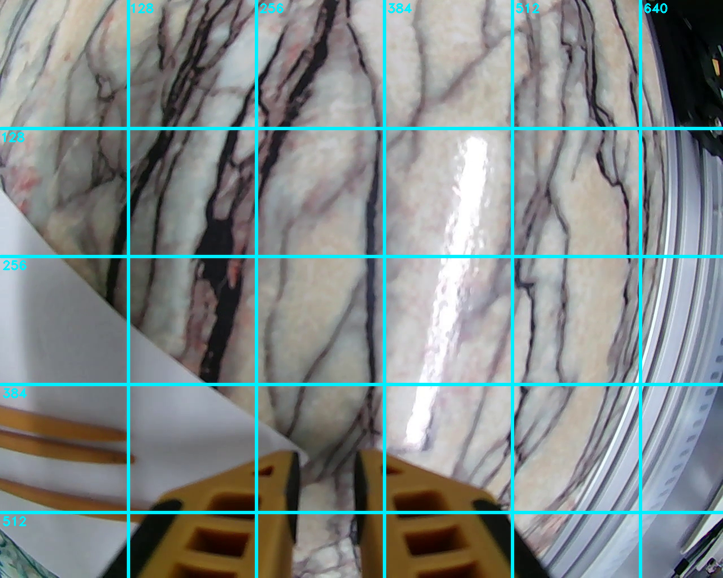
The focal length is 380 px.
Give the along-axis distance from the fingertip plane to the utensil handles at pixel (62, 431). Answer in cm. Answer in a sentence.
The utensil handles at pixel (62, 431) lies ahead of the gripper tips, along the gripper axis, by 0.6 cm.
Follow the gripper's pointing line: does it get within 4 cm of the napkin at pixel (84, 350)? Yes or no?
no
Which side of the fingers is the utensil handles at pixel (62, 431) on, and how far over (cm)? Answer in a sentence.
The side offset from the fingertips to the utensil handles at pixel (62, 431) works out to 8.9 cm to the left.
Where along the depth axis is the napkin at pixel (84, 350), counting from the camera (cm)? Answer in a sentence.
The distance from the camera to the napkin at pixel (84, 350) is 9.9 cm.
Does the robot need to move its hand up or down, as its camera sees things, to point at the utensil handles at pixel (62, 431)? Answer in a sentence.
In the wrist camera frame, the gripper points at the utensil handles at pixel (62, 431) by going down.
